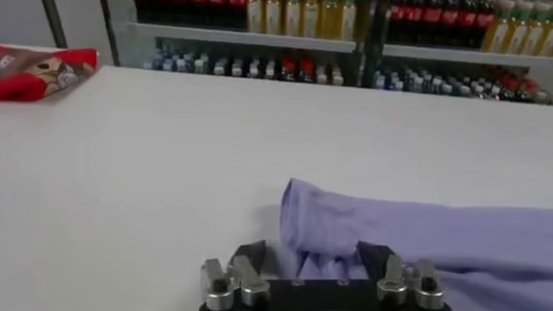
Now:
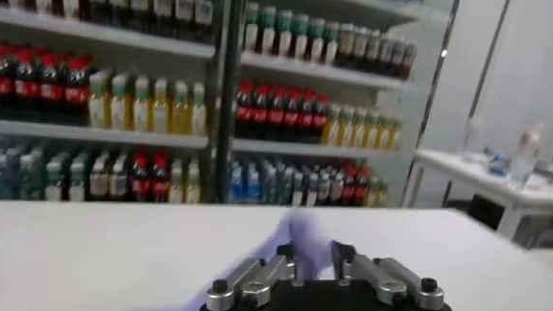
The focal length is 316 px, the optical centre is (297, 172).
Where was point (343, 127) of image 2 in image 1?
[513, 26]
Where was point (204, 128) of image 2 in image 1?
[353, 30]
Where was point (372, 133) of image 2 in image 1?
out of view
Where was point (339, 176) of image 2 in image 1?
[495, 89]
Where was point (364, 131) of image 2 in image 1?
[542, 31]
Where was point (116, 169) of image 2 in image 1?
[269, 74]
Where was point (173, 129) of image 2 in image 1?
[322, 32]
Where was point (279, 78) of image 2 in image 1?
out of view
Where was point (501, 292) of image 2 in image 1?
out of view
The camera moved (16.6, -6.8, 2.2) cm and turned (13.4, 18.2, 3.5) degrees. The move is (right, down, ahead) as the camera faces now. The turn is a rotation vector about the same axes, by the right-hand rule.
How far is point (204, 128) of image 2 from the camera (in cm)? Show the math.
In image 1: (353, 30)
Lens distortion: small
With the camera's turn undone = (353, 30) rotated by (-13.4, -18.2, -3.5) degrees = (245, 112)
Disparity in x = 245 − 204 = 41 px
Pixels from centre = 245 − 297 = -52 px
Depth = (focal length × move right − pixels from centre × move ahead) / disparity = (316 × 16.6 − (-52) × 2.2) / 41 = (5245.6 − (-114.4)) / 41 = 5360 / 41 = 130.7 cm
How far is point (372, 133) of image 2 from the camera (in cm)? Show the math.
In image 1: out of view, so can't triangulate
Depth by eye ≈ 159.7 cm
